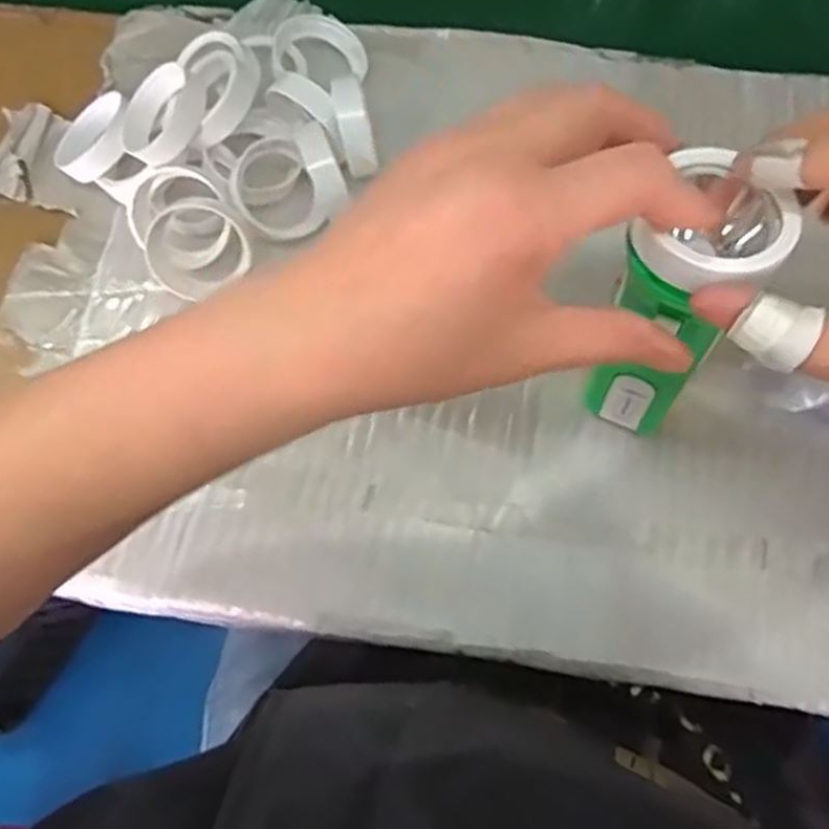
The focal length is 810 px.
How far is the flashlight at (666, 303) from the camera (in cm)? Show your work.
Edge pixels: (769, 190), (598, 419)
True size ≈ 11.9 cm
Size in the image = √((769 - 598)² + (419 - 190)²) = 286 px
Distance = focal length × true size / size in the image = 810 × 11.9 / 286 = 33.7 cm
